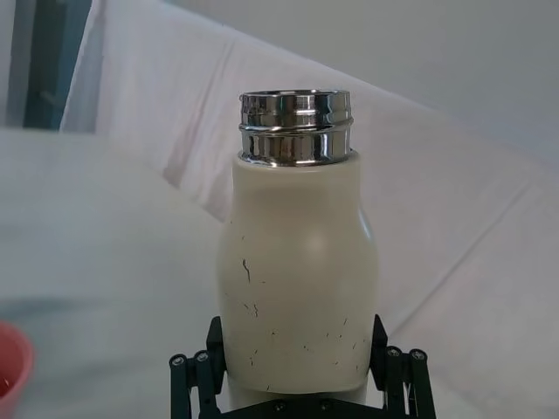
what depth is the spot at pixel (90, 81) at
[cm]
84.9 cm
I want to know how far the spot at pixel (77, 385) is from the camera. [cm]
27.0 cm
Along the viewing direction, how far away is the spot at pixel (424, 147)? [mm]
482 mm
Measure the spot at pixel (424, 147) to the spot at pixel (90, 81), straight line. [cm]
80.7 cm
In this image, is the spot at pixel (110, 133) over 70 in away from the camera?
Nope
